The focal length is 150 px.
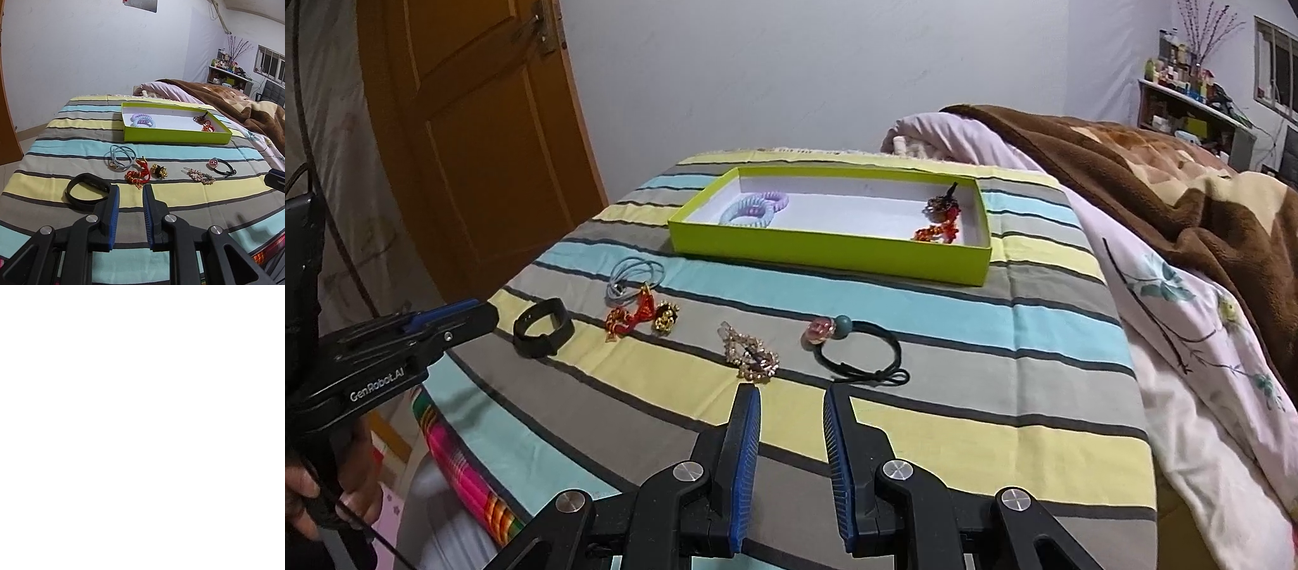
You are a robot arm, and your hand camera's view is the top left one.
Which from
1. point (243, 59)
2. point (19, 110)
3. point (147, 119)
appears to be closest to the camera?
point (147, 119)

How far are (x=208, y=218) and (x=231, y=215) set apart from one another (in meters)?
0.04

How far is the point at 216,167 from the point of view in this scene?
0.28m

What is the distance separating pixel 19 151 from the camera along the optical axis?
31.85 inches

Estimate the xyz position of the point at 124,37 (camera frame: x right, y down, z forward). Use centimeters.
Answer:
(-14.6, -98.1, 117.2)

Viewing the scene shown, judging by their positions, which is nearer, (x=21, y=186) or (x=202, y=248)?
(x=202, y=248)

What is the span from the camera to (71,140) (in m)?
0.28

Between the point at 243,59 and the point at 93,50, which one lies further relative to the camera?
the point at 243,59

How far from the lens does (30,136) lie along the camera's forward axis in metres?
1.08

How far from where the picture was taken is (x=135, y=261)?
0.12m

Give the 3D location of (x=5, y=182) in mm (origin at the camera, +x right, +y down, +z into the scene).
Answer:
(-884, 251, 658)

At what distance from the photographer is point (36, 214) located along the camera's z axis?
14.6 centimetres

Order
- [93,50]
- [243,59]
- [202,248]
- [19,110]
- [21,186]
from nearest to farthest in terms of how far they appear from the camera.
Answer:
[202,248]
[21,186]
[19,110]
[93,50]
[243,59]

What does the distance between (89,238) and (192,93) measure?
0.84m

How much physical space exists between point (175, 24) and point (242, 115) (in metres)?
1.42

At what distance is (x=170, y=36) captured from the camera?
1.44 meters

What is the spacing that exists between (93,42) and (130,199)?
1.31 meters

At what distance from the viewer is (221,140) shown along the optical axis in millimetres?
349

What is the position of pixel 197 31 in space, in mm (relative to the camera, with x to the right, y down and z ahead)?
(806, -1559, 1627)

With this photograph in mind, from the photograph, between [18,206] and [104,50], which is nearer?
[18,206]

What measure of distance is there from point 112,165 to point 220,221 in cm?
19.2

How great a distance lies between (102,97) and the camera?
0.52m

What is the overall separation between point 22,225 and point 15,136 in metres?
0.95
